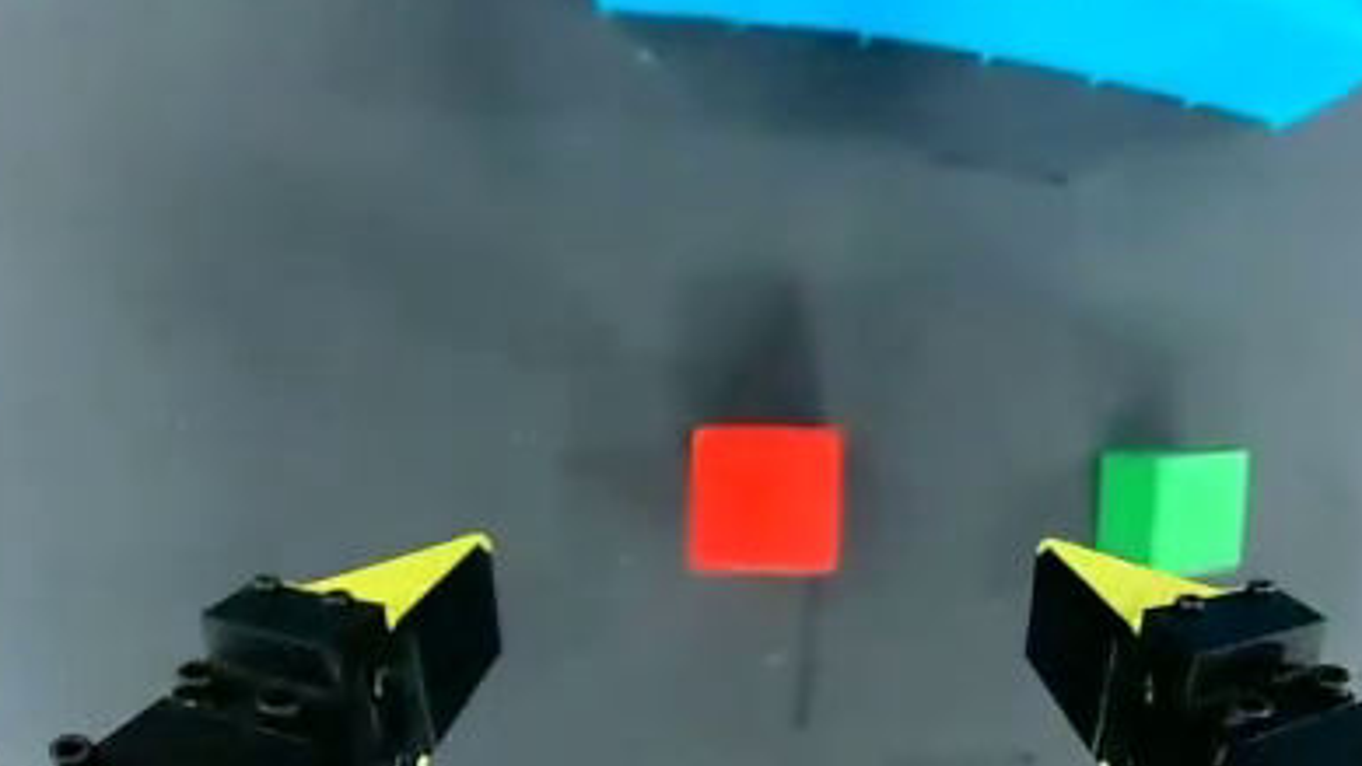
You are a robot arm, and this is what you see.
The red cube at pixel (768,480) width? 30 mm.
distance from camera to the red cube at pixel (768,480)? 145 mm.
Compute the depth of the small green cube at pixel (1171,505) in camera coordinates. 149 mm.
